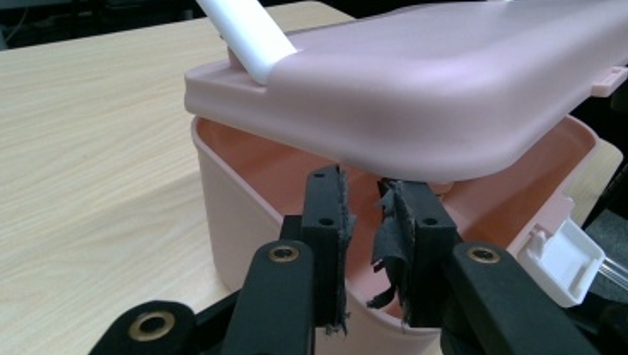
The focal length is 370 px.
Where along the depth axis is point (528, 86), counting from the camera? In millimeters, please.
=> 103 mm.
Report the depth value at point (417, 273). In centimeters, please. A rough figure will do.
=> Point (417, 273) sits about 8 cm away.
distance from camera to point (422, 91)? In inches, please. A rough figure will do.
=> The depth is 3 in.
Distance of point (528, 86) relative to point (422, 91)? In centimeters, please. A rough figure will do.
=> ~4 cm
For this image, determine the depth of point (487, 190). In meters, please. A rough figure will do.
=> 0.30 m, roughly.
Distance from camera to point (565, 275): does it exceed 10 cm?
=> yep
